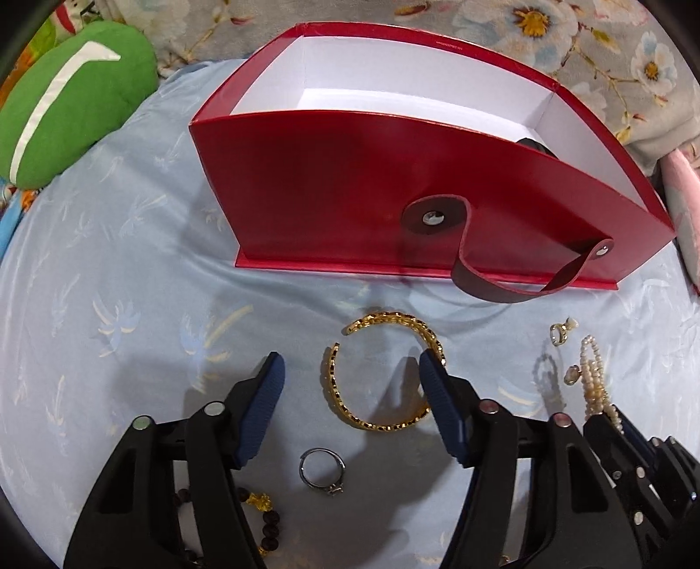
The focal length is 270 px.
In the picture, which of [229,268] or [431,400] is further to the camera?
[229,268]

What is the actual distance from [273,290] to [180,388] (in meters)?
0.075

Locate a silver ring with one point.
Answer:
(323, 471)

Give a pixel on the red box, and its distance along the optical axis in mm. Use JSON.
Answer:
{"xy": [350, 184], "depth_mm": 97}

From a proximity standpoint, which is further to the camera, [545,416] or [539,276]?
[539,276]

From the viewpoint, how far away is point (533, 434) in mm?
61

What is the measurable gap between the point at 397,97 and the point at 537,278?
24.4 cm

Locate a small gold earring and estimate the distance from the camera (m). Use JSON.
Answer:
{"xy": [560, 333], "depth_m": 0.139}

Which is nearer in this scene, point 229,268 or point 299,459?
point 299,459

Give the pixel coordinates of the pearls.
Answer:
[593,381]

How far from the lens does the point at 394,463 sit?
0.342 feet

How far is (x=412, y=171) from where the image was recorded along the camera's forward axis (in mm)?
90

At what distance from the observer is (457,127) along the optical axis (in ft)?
0.234

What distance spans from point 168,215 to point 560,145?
1.377 ft

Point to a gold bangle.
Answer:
[331,377]

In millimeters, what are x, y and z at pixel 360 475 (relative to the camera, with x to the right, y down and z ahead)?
(5, 87, 101)

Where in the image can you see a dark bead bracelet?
(267, 517)

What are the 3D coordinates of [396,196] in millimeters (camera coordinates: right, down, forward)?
(19, -35, 102)

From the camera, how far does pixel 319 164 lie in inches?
3.49

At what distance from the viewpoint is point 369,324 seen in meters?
0.136

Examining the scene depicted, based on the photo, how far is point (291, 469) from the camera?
0.328 feet

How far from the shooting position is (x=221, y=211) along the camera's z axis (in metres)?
0.165

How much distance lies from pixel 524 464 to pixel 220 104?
23.4 cm
